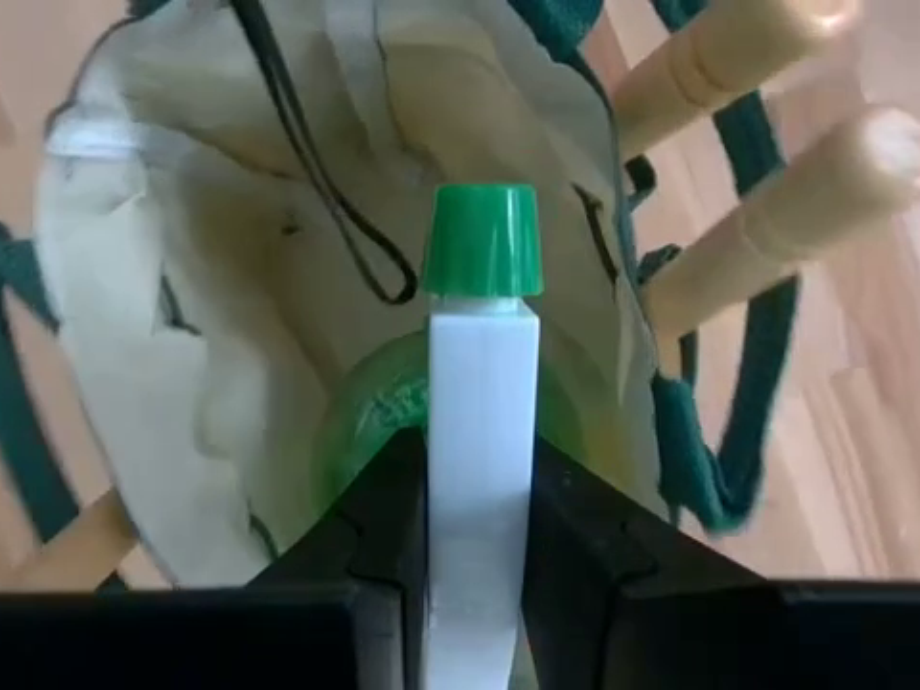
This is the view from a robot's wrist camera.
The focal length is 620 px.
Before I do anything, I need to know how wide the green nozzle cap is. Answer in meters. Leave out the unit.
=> 0.014
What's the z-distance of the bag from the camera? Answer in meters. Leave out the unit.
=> 0.155
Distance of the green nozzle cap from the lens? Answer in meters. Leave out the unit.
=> 0.078
